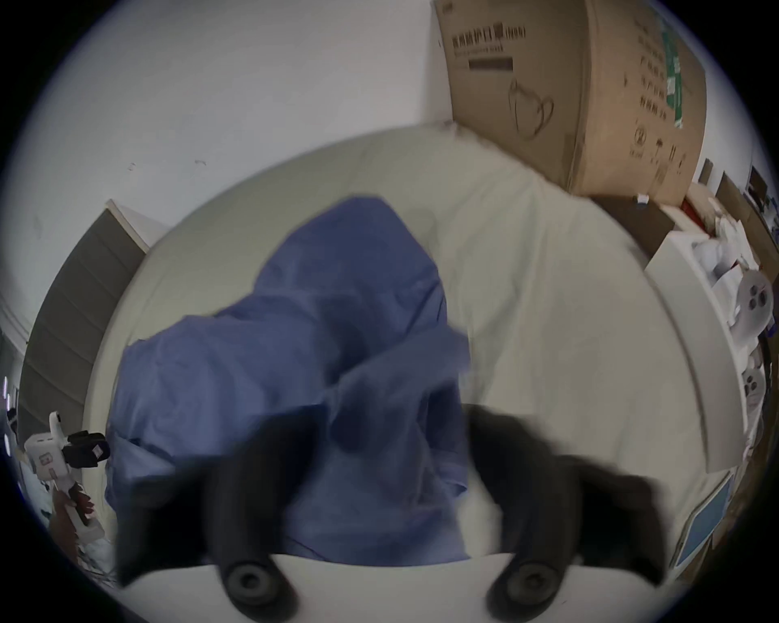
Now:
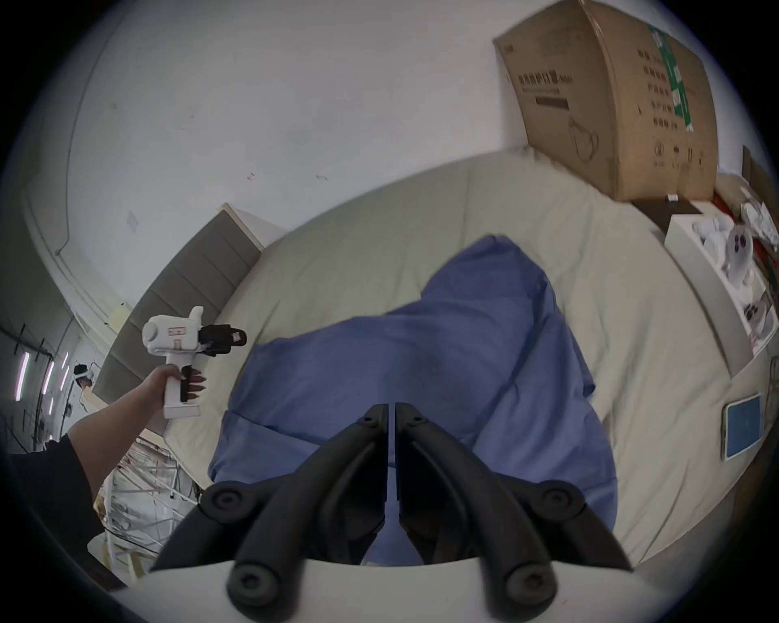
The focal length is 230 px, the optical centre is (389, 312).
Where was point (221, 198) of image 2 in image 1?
[106, 195]
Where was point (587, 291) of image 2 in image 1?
[520, 382]
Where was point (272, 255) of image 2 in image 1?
[150, 258]
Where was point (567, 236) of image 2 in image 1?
[491, 250]
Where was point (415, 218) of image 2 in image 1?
[270, 215]
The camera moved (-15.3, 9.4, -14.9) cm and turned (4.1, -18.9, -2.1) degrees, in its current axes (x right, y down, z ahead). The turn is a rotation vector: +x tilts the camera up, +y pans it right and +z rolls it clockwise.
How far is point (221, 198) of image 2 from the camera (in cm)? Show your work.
Same point in image 1: (106, 195)
Lens distortion: too large to triangulate
Estimated depth ≈ 100.5 cm
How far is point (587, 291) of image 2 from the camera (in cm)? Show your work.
Same point in image 1: (520, 382)
Lens distortion: too large to triangulate
Estimated depth ≈ 25.2 cm
